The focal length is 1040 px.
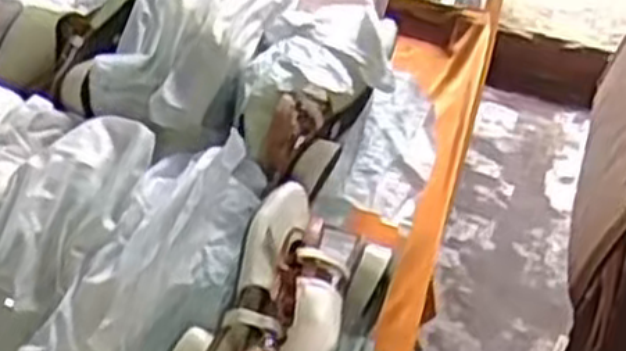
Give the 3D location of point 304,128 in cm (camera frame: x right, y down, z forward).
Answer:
(-0.9, -4.7, 103.6)

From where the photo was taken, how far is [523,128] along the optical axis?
2.53 meters

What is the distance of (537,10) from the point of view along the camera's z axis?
2.71 metres

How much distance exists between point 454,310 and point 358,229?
1035 mm

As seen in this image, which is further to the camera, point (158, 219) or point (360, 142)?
point (360, 142)

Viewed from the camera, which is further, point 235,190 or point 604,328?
point 604,328

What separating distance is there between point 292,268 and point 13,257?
22.3 cm

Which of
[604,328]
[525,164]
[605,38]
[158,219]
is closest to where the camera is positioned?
[158,219]

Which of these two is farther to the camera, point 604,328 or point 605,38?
point 605,38

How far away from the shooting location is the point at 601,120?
1.46 metres

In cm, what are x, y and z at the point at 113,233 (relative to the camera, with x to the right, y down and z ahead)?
(-16.9, 4.9, 87.2)

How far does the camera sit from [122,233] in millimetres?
874

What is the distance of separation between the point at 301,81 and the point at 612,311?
50.6 cm

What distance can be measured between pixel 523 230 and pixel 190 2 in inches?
51.40

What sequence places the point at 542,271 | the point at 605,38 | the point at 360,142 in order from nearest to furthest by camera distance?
the point at 360,142, the point at 542,271, the point at 605,38

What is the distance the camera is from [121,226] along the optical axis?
0.88 metres

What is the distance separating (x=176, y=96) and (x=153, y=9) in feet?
0.44

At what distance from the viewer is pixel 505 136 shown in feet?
8.21

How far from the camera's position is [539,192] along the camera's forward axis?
91.93 inches

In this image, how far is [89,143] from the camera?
36.45 inches

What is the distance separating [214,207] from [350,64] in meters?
0.24

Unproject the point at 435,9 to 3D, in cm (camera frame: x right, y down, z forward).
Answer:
(17.2, -23.6, 147.7)

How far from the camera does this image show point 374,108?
43.61 inches
